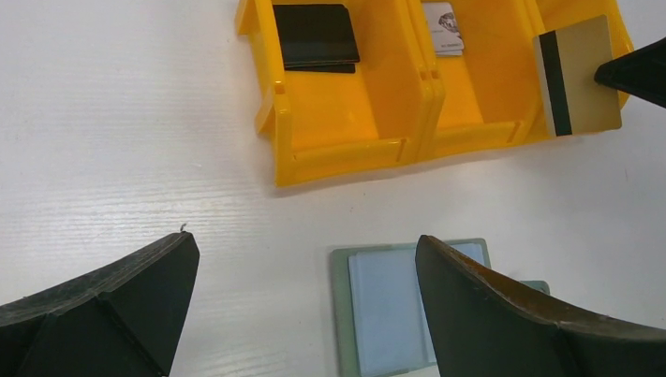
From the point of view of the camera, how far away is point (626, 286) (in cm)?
43.5

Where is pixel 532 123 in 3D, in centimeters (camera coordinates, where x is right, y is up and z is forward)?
(17.6, 5.8, 36.5)

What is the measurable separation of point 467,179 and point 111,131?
31.2 centimetres

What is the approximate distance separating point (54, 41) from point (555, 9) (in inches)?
18.06

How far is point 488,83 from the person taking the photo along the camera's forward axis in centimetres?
39.5

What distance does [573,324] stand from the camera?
0.070 meters

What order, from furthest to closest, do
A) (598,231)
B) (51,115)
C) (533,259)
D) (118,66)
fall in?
(598,231), (533,259), (118,66), (51,115)

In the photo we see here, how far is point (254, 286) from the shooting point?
0.307 meters

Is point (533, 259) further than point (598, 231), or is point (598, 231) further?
point (598, 231)

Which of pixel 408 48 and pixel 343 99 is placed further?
pixel 343 99

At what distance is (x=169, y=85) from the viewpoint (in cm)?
31.7

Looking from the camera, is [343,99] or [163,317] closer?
[163,317]

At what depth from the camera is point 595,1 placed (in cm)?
39.7

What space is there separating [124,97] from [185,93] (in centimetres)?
4.5

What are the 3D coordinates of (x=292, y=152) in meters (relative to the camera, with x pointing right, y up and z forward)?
(-0.029, 0.025, 0.284)

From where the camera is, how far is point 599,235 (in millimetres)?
437

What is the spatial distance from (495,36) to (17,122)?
0.397 m

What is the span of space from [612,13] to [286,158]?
35.1 cm

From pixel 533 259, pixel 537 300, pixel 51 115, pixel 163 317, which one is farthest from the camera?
pixel 533 259

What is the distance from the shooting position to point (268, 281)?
312 millimetres

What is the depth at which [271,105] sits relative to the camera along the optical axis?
271 millimetres

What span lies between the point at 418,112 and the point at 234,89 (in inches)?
5.90

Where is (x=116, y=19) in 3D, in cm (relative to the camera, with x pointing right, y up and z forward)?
(-17.1, 13.4, 31.4)
